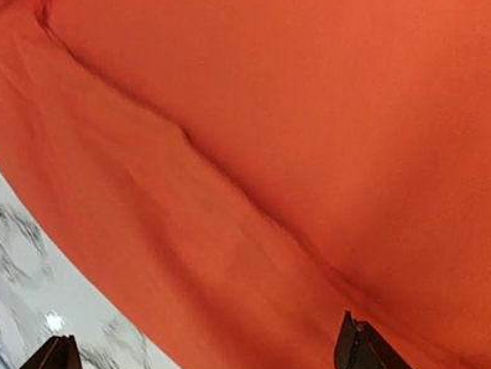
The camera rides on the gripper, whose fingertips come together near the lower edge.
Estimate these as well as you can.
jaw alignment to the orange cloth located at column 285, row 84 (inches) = 1.3 to the right, 1.5 up
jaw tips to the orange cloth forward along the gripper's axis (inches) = 3.6
